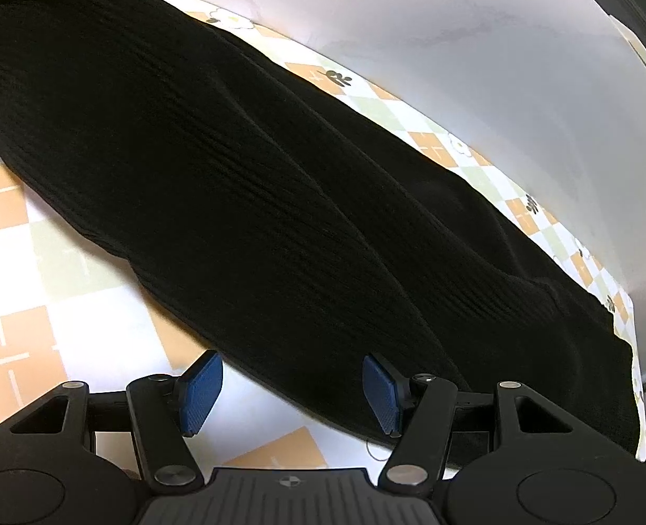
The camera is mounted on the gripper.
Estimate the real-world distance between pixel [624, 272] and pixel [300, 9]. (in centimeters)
76.0 cm
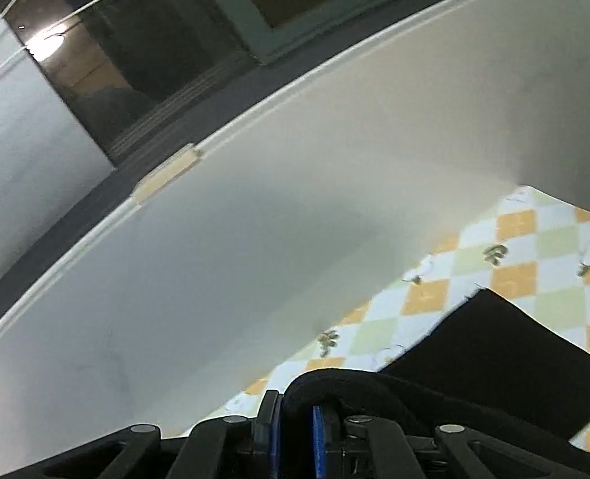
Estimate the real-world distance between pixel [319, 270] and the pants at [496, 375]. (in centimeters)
25.2 cm
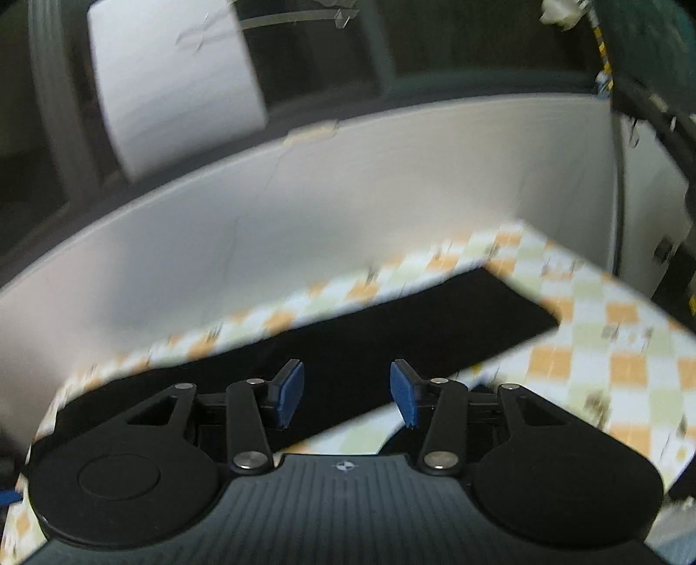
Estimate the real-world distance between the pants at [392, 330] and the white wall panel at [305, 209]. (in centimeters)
24.8 cm
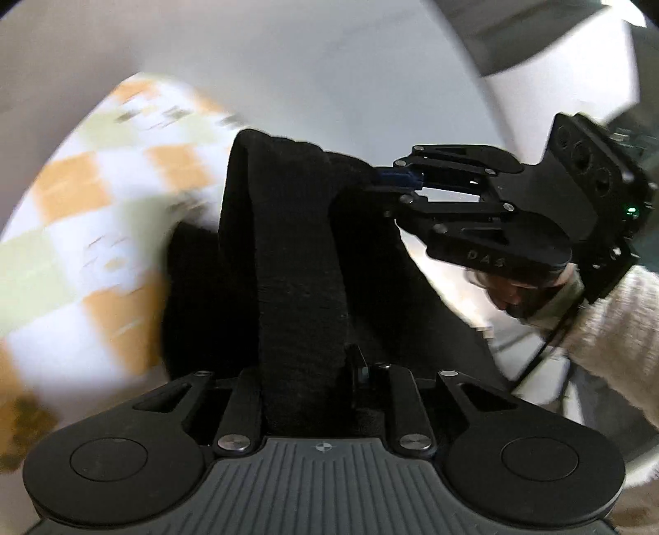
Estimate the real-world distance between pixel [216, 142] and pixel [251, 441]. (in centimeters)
34.5 cm
